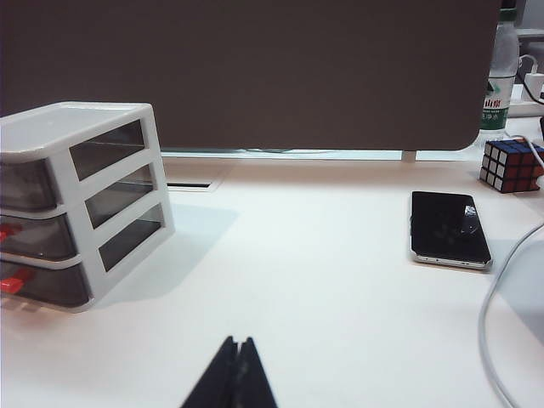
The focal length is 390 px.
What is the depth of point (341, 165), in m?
0.68
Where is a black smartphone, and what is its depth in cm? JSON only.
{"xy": [449, 228], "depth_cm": 44.4}
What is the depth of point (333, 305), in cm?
35.0
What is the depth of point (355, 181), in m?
0.61
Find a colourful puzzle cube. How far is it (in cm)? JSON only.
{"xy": [512, 163], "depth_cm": 52.2}
